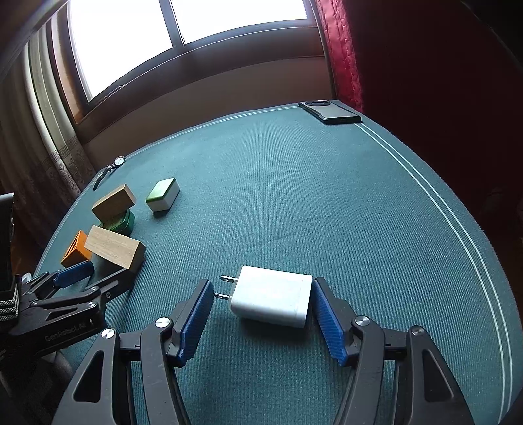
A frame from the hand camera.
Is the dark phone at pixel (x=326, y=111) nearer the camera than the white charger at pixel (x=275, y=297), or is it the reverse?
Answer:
The white charger is nearer the lens.
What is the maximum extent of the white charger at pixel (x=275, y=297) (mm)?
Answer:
Maybe 42 millimeters.
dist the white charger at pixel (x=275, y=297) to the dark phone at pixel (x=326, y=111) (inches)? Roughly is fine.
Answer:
~15 inches
